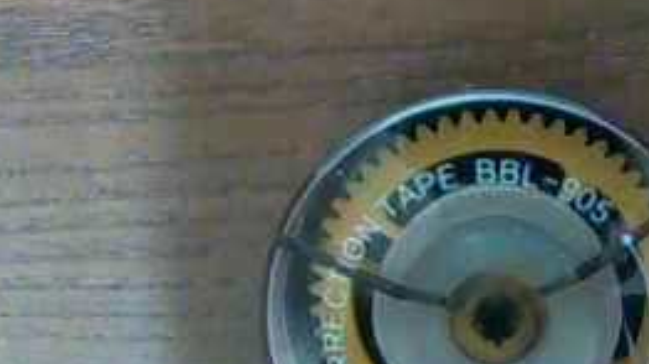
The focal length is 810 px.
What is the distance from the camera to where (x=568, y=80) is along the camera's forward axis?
8.7 cm

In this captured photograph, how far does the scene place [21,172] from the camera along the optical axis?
0.103m

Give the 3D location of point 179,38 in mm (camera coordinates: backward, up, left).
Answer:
(-97, 16, 15)

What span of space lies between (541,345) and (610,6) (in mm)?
38

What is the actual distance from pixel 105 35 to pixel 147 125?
0.43 inches

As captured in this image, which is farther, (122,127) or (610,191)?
(122,127)

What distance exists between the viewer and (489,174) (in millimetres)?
80

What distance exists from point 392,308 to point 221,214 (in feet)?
0.083

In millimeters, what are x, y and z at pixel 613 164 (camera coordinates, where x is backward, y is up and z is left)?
(-77, 2, -29)

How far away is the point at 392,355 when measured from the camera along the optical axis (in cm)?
8.3

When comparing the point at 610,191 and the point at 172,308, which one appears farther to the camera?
the point at 172,308

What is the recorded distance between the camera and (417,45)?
0.090 m

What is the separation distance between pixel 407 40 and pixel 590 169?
0.085 feet

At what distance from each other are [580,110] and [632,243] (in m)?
0.015

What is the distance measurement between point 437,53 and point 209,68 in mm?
26

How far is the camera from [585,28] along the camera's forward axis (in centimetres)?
8.6

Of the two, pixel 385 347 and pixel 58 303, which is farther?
pixel 58 303

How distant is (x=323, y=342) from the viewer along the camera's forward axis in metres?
0.085

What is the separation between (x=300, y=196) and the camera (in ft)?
0.289

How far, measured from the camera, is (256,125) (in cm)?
9.6

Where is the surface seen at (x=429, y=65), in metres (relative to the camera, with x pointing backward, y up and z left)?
(-0.090, 0.013, -0.012)
